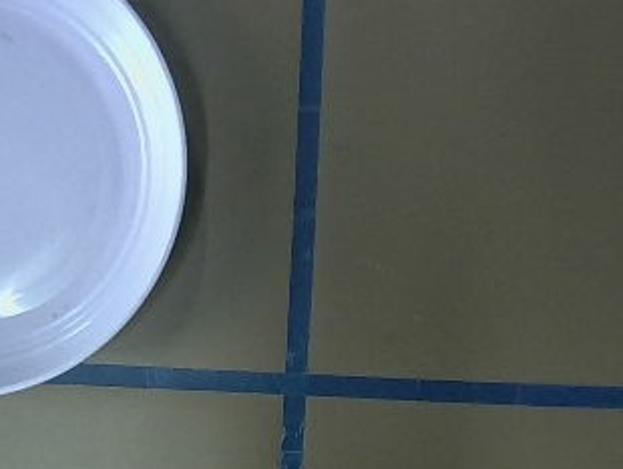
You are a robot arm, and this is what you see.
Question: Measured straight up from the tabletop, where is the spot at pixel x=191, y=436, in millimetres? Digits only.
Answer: 0

